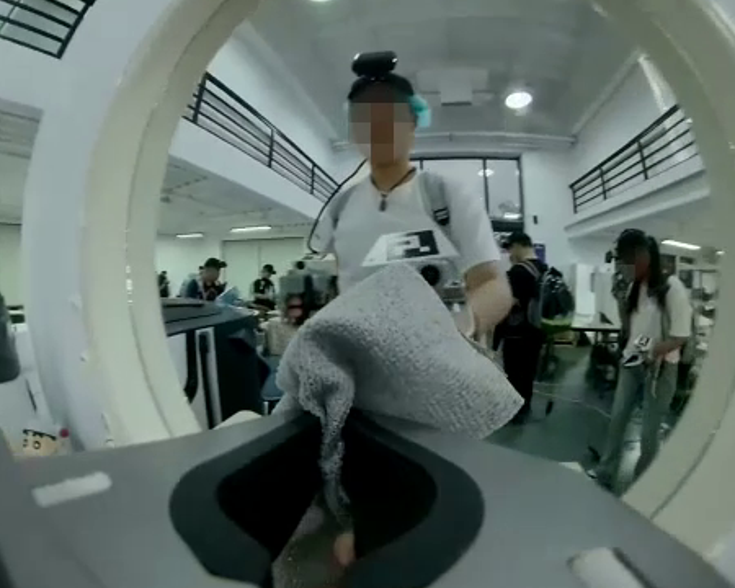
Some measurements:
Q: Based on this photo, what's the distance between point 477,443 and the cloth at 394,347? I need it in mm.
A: They're about 44 mm apart.
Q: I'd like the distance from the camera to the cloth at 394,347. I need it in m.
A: It's 0.089 m away.
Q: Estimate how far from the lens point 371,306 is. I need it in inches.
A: It's roughly 3.8 in from the lens.
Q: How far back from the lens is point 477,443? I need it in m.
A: Somewhere near 0.073 m.
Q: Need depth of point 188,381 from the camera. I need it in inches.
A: Roughly 25.8 in.
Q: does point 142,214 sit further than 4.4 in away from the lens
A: Yes.
